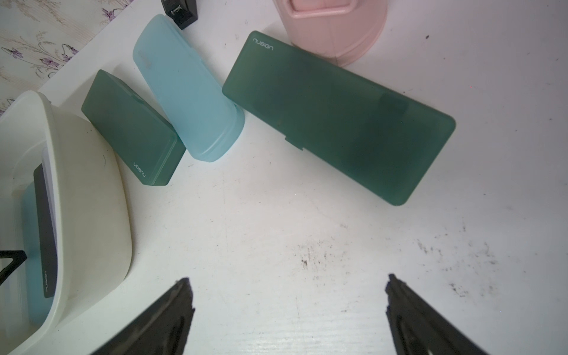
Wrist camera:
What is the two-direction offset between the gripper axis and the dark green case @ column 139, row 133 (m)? 0.181 meters left and 0.022 meters up
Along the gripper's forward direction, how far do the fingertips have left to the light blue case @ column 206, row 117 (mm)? about 161 millimeters
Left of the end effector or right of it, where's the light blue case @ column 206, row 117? left
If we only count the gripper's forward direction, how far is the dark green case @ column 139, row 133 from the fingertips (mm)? about 178 millimeters
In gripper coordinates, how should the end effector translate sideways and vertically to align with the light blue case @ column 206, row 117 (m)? 0.089 meters left and 0.044 meters up
